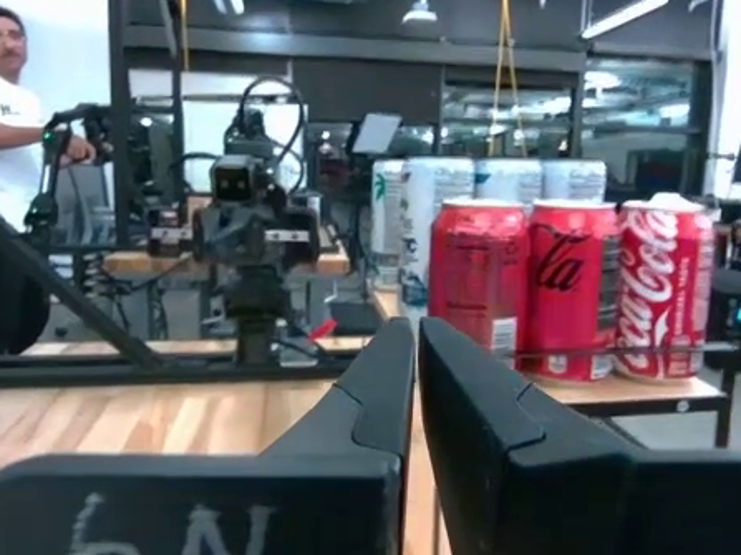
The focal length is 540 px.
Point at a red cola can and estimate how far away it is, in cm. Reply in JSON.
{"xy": [478, 297], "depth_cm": 36.1}
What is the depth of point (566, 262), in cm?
37.2
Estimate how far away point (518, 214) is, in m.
0.378
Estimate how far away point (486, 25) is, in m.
4.843
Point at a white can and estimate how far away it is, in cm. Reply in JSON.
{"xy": [436, 176], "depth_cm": 50.8}
